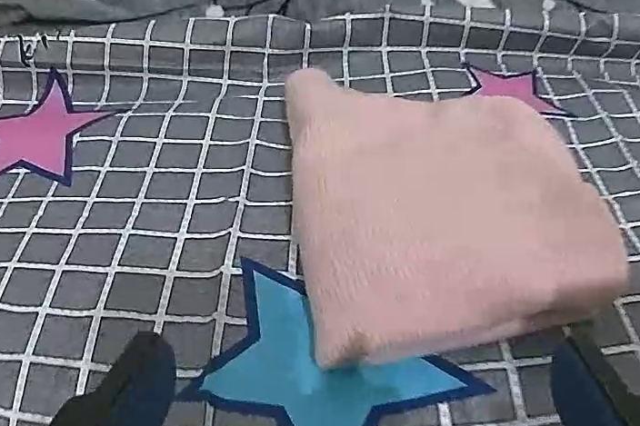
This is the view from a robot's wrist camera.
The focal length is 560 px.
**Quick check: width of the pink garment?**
0.19 m

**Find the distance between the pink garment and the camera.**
0.35 m

